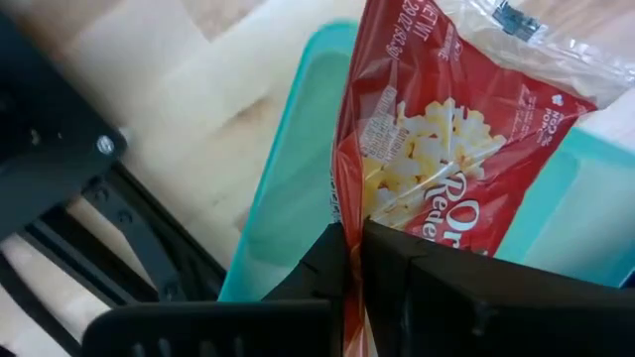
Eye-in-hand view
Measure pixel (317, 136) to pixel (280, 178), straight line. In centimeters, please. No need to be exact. Approximately 4 cm.
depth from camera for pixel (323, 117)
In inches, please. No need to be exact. Approximately 8 in.
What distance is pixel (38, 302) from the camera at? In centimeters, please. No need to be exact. Approximately 23 cm.
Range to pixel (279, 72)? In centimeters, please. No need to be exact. Approximately 20 cm.
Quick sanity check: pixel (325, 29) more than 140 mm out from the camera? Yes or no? Yes.
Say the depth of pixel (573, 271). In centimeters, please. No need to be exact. Approximately 31 cm.
